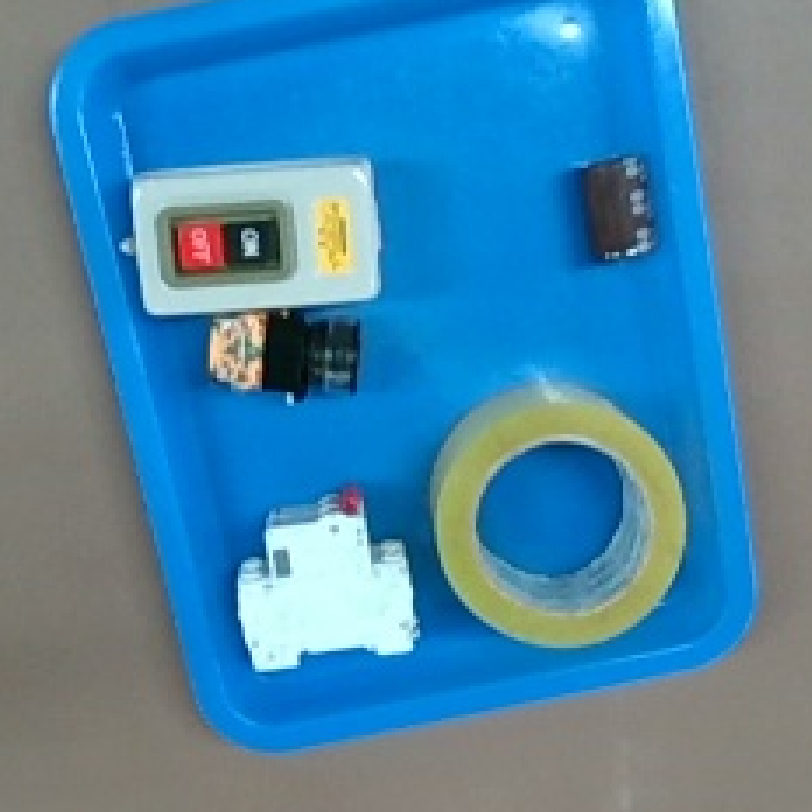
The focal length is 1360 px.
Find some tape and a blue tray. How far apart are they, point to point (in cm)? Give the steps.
Tape: pixel (586, 607), depth ≈ 60.5 cm
Blue tray: pixel (502, 64), depth ≈ 58.6 cm
Offset across the image ≈ 23.9 cm
Depth offset = 60.5 - 58.6 = 1.9 cm
Total distance = sqrt(offset across the image^2 + depth offset^2) = sqrt(23.9^2 + 1.9^2) = 24.0 cm
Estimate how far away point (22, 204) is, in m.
0.594
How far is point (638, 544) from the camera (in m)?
0.609
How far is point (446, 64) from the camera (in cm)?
58.5
